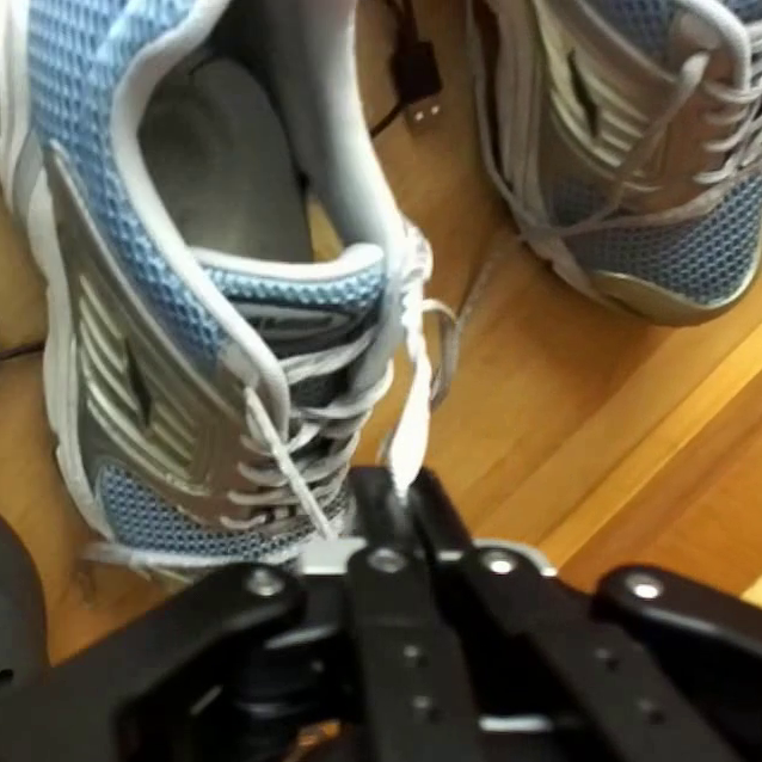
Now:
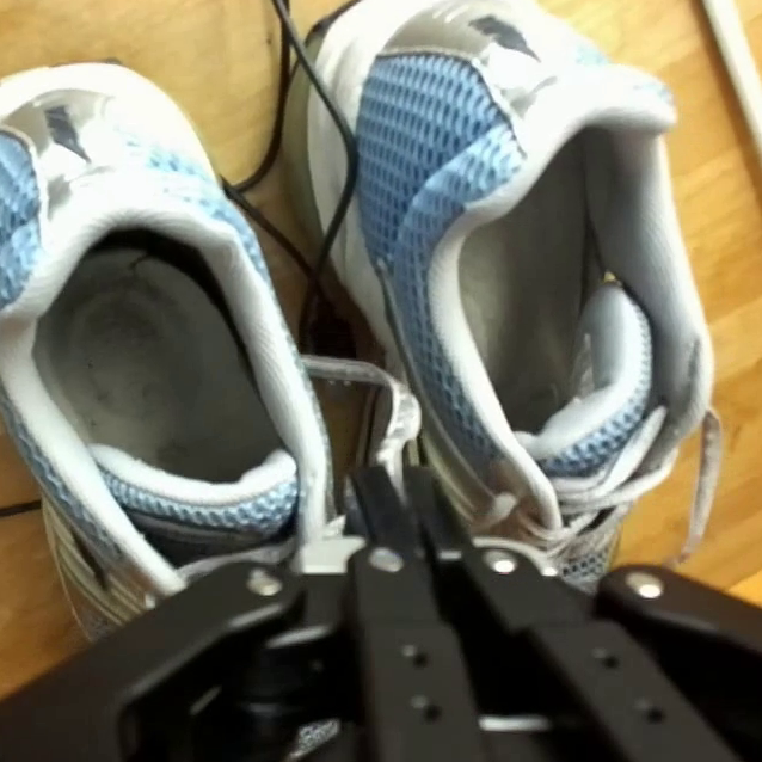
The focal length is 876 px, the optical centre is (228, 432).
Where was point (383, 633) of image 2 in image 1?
on the gripper
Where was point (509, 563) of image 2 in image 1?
on the gripper
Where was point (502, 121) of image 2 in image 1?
out of view
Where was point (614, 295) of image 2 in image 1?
out of view
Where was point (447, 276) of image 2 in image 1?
out of view
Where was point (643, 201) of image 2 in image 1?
out of view
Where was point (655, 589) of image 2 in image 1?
on the gripper
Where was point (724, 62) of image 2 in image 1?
out of view
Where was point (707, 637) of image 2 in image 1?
on the gripper
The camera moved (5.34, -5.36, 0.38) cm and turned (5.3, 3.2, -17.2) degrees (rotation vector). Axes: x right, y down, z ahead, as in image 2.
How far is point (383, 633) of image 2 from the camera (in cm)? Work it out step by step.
Same point in image 1: it moves with the camera, so can't triangulate
Depth by eye ≈ 10.2 cm
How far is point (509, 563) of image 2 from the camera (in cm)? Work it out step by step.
Same point in image 1: it moves with the camera, so can't triangulate
Depth by eye ≈ 12.7 cm
